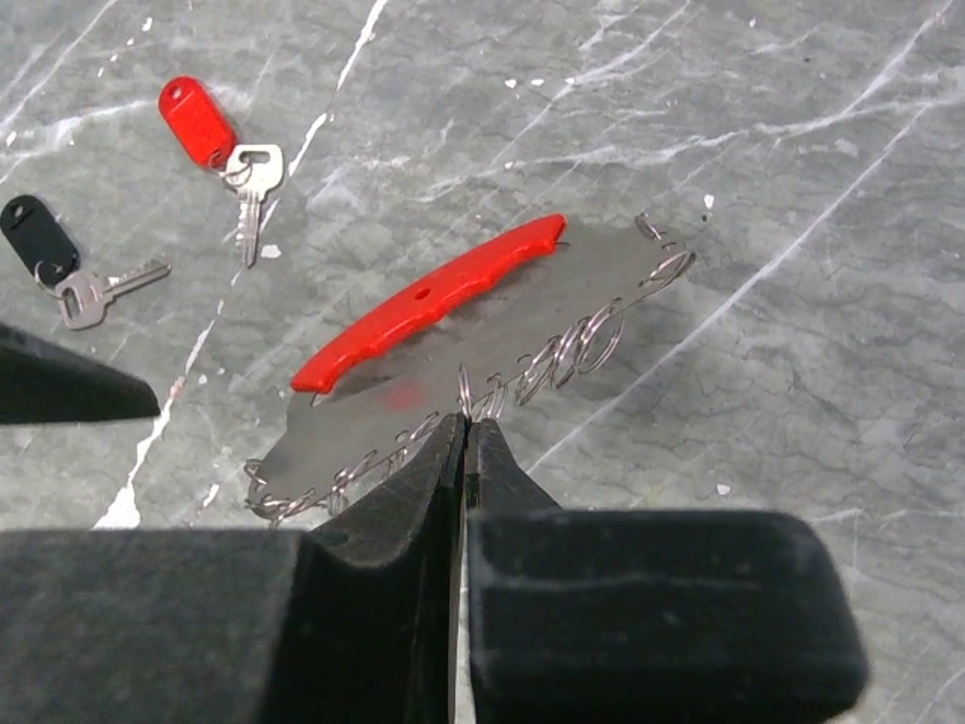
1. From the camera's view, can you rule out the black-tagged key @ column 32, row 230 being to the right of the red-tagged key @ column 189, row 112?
yes
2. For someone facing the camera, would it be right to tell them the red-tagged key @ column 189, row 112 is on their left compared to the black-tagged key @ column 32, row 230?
yes
